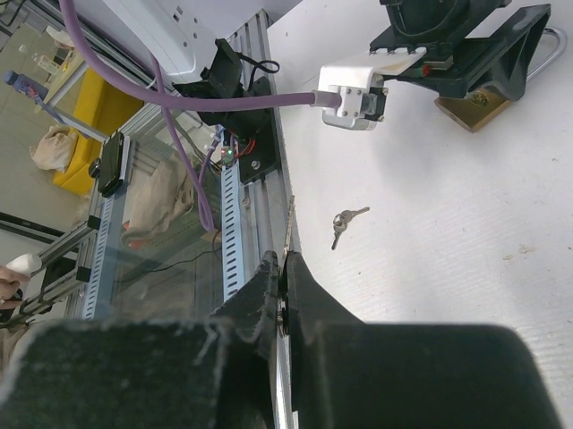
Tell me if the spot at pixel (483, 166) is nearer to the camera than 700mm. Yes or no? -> Yes.
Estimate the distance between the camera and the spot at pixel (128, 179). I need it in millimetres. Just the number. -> 808
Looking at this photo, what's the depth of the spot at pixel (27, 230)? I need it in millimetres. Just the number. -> 2243
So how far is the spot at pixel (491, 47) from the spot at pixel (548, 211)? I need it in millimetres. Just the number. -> 135
